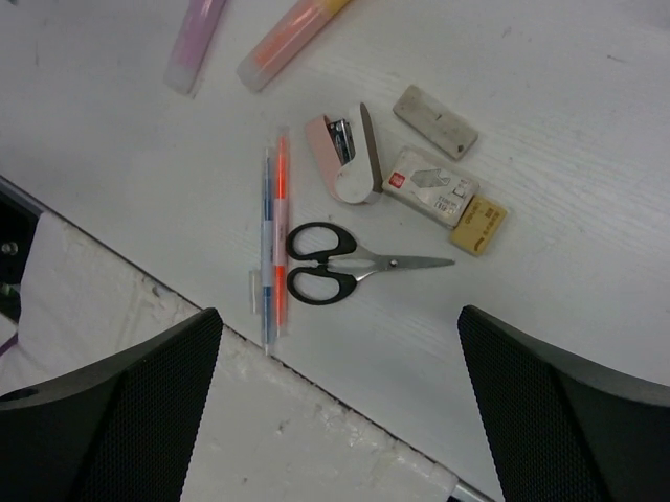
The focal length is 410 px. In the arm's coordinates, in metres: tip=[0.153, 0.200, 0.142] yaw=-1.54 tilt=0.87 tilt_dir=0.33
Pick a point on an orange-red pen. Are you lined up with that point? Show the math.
Orange-red pen: at (281, 200)
Where the gripper would land if it went straight down: (409, 273)
Offset right in the image ~ -0.090 m
Offset up in the image ~ 0.051 m
Image right, in the arm's axes = (cos(yaw), sin(yaw)) = (cos(-1.54), sin(-1.54)) = (0.031, -1.000)
Image up, in the arm's axes = (-sin(yaw), cos(yaw)) = (1.000, 0.031)
Move = offset right * image right + offset up * image up = -0.090 * (0.031, -1.000) + 0.051 * (1.000, 0.031) = (0.048, 0.092) m
New position = tip + move = (0.153, 0.200) + (0.048, 0.092) = (0.201, 0.292) m
Length of the move = sqrt(0.048**2 + 0.092**2) = 0.104 m
Lined up (within 0.02 m)? 0.104 >= 0.02, so no
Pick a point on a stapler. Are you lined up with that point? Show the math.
Stapler: at (344, 159)
Where the gripper would land if it went straight down: (409, 273)
Offset right in the image ~ -0.037 m
Offset up in the image ~ 0.074 m
Image right, in the arm's axes = (cos(yaw), sin(yaw)) = (cos(-1.54), sin(-1.54)) = (0.031, -1.000)
Image up, in the arm's axes = (-sin(yaw), cos(yaw)) = (1.000, 0.031)
Move = offset right * image right + offset up * image up = -0.037 * (0.031, -1.000) + 0.074 * (1.000, 0.031) = (0.073, 0.039) m
New position = tip + move = (0.153, 0.200) + (0.073, 0.039) = (0.226, 0.239) m
Length of the move = sqrt(0.073**2 + 0.039**2) = 0.083 m
Lined up (within 0.02 m)? 0.083 >= 0.02, so no
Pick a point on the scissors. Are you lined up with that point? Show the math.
Scissors: at (345, 263)
Where the gripper would land if it went straight down: (409, 273)
Offset right in the image ~ -0.044 m
Offset up in the image ~ 0.006 m
Image right, in the arm's axes = (cos(yaw), sin(yaw)) = (cos(-1.54), sin(-1.54)) = (0.031, -1.000)
Image up, in the arm's axes = (-sin(yaw), cos(yaw)) = (1.000, 0.031)
Move = offset right * image right + offset up * image up = -0.044 * (0.031, -1.000) + 0.006 * (1.000, 0.031) = (0.005, 0.044) m
New position = tip + move = (0.153, 0.200) + (0.005, 0.044) = (0.158, 0.244) m
Length of the move = sqrt(0.005**2 + 0.044**2) = 0.044 m
Lined up (within 0.02 m)? 0.044 >= 0.02, so no
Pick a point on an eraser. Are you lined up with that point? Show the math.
Eraser: at (434, 122)
Where the gripper would land if it went straight down: (409, 273)
Offset right in the image ~ 0.018 m
Offset up in the image ~ 0.095 m
Image right, in the arm's axes = (cos(yaw), sin(yaw)) = (cos(-1.54), sin(-1.54)) = (0.031, -1.000)
Image up, in the arm's axes = (-sin(yaw), cos(yaw)) = (1.000, 0.031)
Move = offset right * image right + offset up * image up = 0.018 * (0.031, -1.000) + 0.095 * (1.000, 0.031) = (0.096, -0.015) m
New position = tip + move = (0.153, 0.200) + (0.096, -0.015) = (0.249, 0.185) m
Length of the move = sqrt(0.096**2 + (-0.015)**2) = 0.097 m
Lined up (within 0.02 m)? 0.097 >= 0.02, so no
